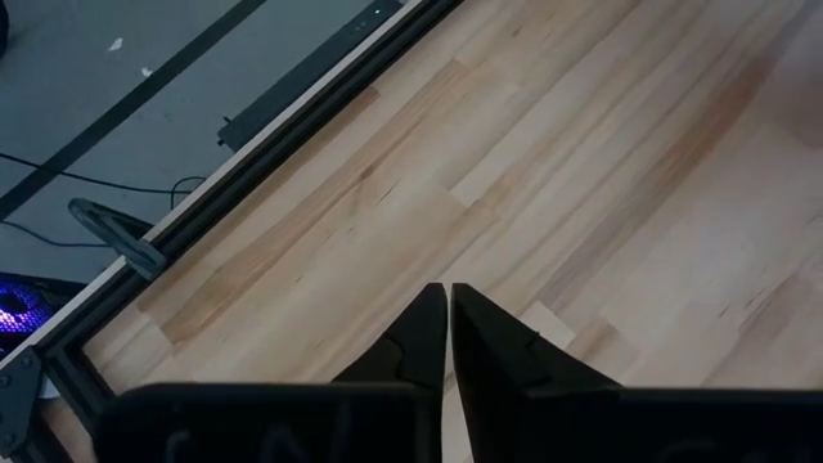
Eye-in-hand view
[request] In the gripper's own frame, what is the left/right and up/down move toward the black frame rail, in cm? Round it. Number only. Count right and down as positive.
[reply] -31, 16
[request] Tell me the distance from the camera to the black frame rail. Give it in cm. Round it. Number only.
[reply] 35
